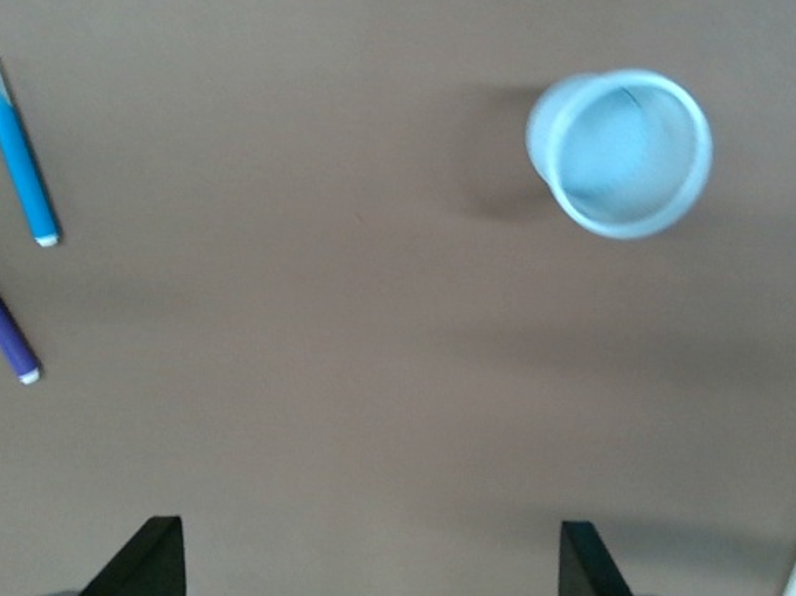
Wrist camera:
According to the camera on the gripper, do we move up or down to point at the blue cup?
I'd say up.
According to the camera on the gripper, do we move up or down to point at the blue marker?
I'd say up.
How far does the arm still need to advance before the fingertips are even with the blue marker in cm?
Still 29.8 centimetres.
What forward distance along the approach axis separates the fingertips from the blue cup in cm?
29.7 centimetres along the approach axis.
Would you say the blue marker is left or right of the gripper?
From what I can see, left.
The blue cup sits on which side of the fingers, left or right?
Right, I think.
